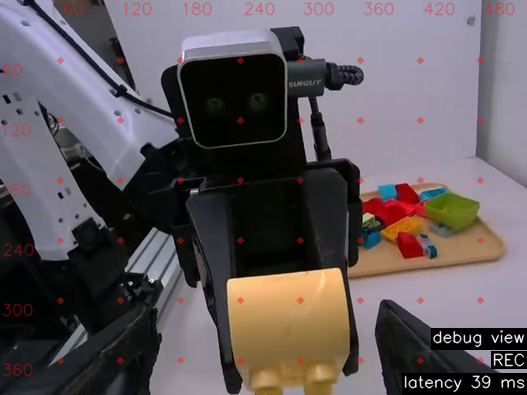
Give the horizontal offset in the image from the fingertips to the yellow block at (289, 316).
Right 0.6 centimeters.
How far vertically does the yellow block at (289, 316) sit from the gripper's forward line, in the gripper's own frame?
Up 0.5 centimeters.
